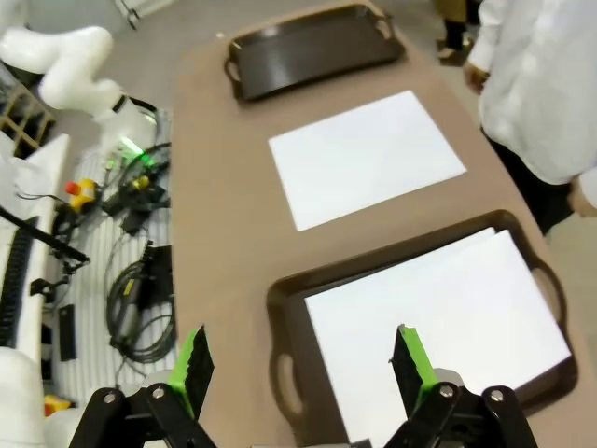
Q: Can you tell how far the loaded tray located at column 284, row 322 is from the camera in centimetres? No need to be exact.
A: 46
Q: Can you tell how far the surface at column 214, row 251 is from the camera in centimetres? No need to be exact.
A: 55
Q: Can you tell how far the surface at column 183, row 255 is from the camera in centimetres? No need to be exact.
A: 56
